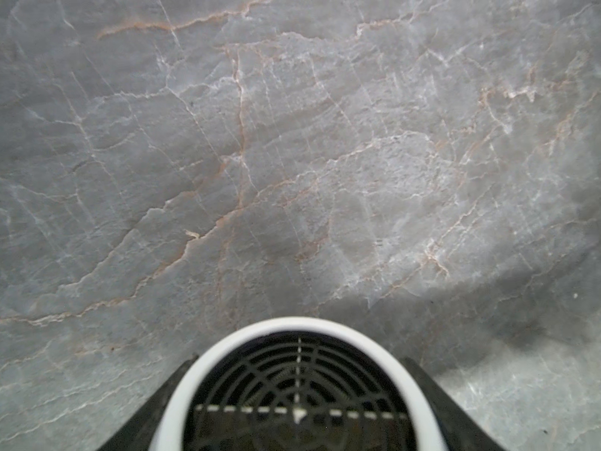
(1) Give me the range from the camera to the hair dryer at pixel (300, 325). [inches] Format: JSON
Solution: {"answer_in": 3.3}
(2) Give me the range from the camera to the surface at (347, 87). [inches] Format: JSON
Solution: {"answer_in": 5.2}
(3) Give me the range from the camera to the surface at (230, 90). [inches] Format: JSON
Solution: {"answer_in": 4.8}
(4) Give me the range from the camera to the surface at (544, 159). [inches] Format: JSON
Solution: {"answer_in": 6.1}
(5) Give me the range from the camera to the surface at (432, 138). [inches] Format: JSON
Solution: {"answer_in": 5.6}
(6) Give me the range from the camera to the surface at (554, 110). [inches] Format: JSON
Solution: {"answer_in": 6.1}
